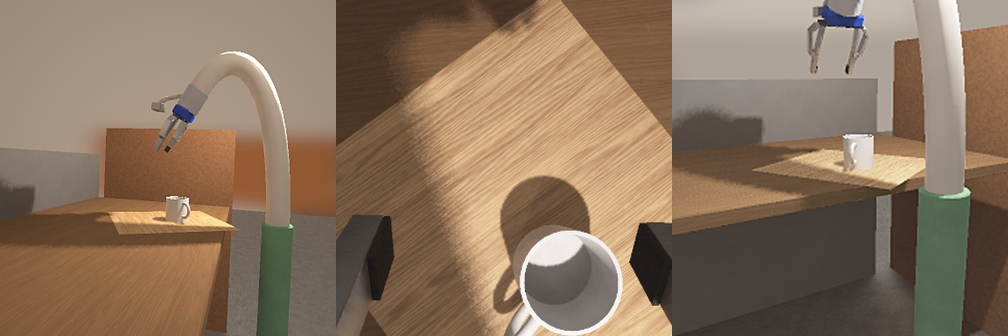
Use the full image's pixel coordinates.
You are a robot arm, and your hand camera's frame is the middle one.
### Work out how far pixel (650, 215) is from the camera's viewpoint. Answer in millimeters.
360 mm

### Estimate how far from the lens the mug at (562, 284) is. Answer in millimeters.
346 mm

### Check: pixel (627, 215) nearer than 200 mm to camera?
no

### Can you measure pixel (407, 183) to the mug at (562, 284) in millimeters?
173 mm

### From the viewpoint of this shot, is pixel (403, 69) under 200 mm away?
no

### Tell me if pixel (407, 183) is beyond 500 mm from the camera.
no

